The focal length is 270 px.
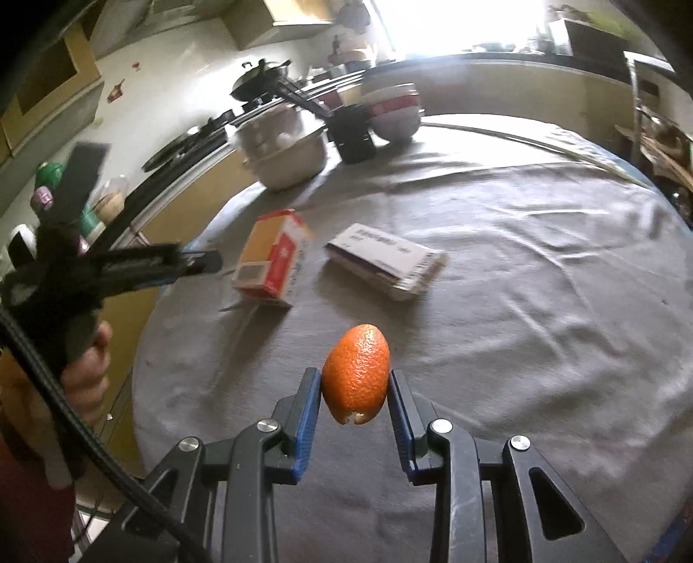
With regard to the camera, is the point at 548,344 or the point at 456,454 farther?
the point at 548,344

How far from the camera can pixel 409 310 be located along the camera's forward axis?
199 mm

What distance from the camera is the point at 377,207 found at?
307 millimetres

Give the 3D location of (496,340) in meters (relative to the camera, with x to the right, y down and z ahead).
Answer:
(0.097, 0.024, 0.157)

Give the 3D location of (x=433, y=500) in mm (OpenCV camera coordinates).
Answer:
(45, 107, 111)

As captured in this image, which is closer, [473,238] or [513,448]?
[513,448]

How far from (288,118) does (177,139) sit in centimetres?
38.9

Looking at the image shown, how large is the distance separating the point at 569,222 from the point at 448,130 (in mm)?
355

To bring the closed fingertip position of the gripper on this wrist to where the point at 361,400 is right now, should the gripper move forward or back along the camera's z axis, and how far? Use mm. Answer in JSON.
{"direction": "back", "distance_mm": 28}

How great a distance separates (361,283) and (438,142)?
0.345 metres

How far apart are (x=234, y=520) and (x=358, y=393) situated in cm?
7.0

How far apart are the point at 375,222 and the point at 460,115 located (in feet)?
1.536

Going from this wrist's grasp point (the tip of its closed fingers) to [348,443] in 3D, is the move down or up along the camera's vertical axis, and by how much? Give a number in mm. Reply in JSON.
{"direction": "down", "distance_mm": 50}

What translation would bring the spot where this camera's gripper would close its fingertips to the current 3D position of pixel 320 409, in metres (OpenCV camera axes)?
(-0.022, 0.035, 0.042)

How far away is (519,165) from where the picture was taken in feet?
0.903

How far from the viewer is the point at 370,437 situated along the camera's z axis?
0.488 ft

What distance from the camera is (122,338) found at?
442 millimetres

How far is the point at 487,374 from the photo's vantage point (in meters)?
0.146

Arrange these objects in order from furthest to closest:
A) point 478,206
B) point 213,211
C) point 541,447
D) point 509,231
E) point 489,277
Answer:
1. point 213,211
2. point 478,206
3. point 509,231
4. point 489,277
5. point 541,447

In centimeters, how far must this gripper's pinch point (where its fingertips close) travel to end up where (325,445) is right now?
6.2

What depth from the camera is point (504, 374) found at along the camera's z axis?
0.464 feet

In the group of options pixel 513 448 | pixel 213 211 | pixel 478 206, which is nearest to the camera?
pixel 513 448

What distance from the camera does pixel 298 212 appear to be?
37.4 cm

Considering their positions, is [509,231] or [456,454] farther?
[509,231]

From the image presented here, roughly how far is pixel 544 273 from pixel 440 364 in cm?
11.7

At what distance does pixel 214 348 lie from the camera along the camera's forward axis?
25.0 cm

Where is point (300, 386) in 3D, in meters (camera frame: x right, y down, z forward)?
(-0.020, 0.033, 0.101)
